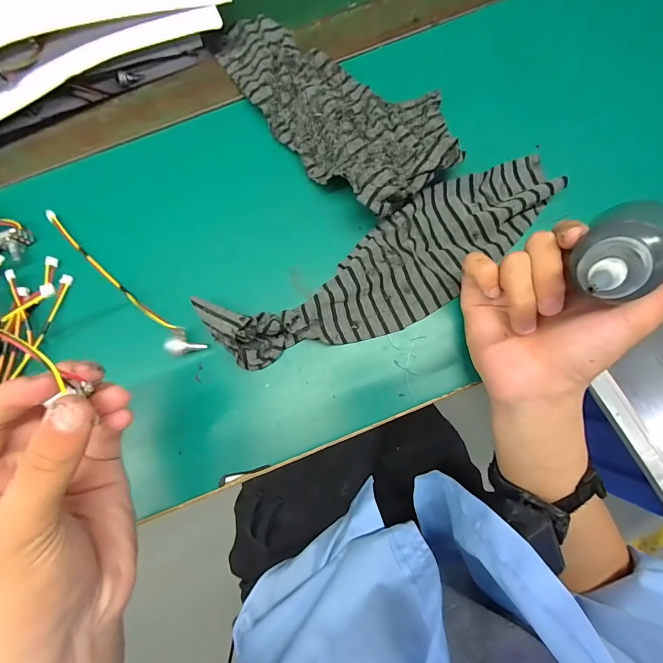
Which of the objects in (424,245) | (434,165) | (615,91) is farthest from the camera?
(615,91)

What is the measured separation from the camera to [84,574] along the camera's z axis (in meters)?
0.164

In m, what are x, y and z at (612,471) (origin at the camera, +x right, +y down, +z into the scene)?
(0.590, 0.294, 0.717)

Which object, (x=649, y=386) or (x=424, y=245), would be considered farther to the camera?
(x=649, y=386)

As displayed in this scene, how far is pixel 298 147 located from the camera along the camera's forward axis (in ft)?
0.977

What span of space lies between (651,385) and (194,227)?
2.605 ft

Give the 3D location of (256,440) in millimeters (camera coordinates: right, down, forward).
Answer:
(-74, 109, 353)

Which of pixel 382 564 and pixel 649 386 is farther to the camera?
pixel 649 386

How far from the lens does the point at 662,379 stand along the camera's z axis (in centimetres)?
63.0

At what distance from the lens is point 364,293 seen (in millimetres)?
273

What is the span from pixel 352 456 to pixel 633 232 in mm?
309

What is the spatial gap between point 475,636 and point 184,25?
0.530 metres

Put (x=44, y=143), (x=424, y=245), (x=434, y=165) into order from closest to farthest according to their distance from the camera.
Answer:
(x=434, y=165), (x=424, y=245), (x=44, y=143)

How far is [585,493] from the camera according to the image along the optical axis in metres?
0.259

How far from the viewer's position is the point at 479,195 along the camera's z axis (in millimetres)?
291

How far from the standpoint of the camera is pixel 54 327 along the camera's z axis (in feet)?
0.953

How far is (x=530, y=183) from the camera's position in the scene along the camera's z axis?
0.288 m

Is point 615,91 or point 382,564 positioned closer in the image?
point 382,564

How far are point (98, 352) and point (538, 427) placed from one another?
0.352m

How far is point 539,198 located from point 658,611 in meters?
0.313

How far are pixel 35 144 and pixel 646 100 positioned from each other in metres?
0.823

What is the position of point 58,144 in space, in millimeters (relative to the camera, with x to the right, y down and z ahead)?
(-237, -162, 317)

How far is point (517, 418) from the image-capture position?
240mm
